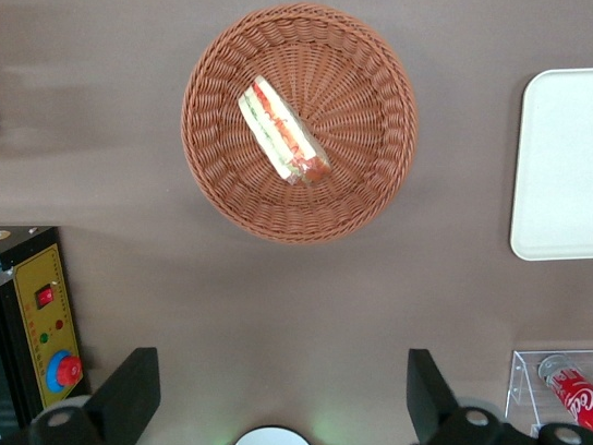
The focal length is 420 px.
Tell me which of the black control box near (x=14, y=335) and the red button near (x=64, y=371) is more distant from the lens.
The red button.

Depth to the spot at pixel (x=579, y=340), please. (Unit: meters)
Approximately 0.643 meters.

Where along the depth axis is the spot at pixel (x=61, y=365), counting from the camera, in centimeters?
Approximately 63.9 centimeters.

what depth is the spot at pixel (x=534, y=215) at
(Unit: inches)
Approximately 23.2 inches.

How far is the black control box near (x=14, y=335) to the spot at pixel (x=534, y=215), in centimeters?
Approximately 71.7 centimeters.

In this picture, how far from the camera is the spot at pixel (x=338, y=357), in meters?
Approximately 0.677 meters.

